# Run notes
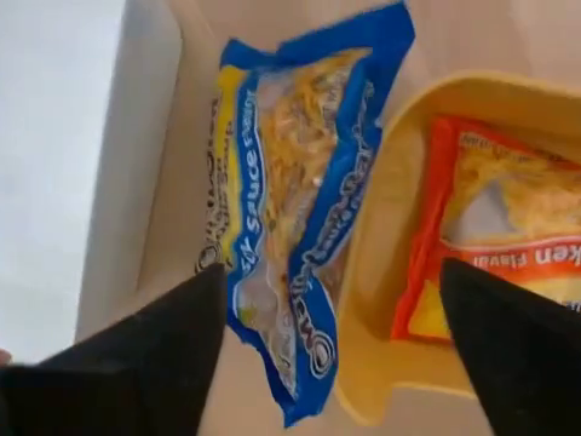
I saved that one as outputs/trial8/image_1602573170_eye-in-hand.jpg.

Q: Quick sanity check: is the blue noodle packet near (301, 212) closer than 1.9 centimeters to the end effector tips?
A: no
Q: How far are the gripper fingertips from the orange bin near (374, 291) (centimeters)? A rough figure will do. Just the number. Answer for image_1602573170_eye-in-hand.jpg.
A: 13
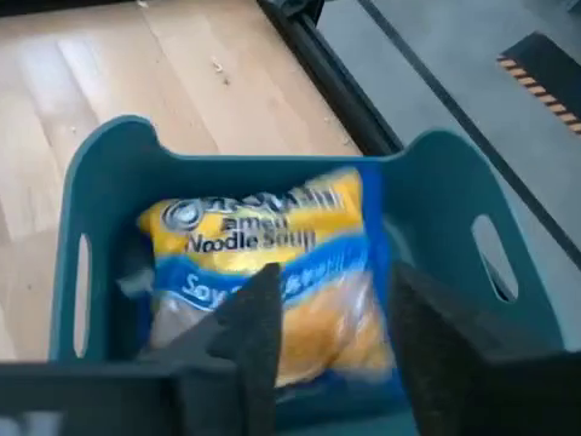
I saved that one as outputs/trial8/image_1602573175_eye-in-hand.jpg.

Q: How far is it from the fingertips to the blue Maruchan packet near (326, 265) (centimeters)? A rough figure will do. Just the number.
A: 10
